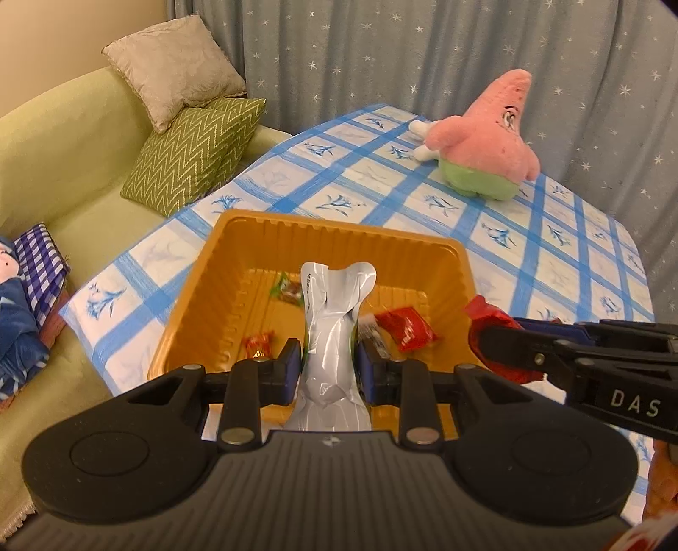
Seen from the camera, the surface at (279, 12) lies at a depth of 82 cm.
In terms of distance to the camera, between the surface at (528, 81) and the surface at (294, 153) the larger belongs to the surface at (294, 153).
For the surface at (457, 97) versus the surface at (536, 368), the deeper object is the surface at (457, 97).
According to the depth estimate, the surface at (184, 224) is 41 cm from the camera.
